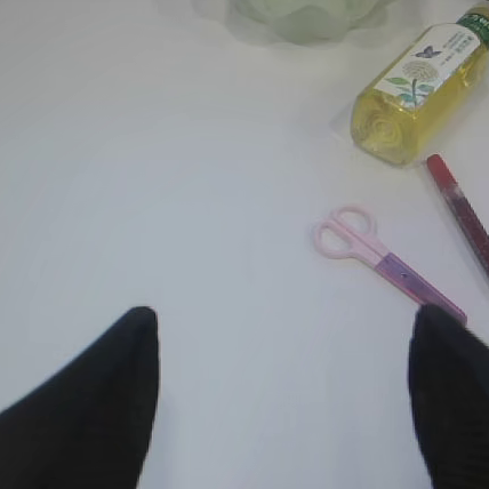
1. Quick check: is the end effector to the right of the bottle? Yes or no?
No.
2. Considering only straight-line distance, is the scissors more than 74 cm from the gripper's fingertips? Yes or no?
No.
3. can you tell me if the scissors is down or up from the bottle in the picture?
Down.
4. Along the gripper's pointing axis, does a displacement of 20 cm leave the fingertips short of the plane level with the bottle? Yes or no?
Yes.
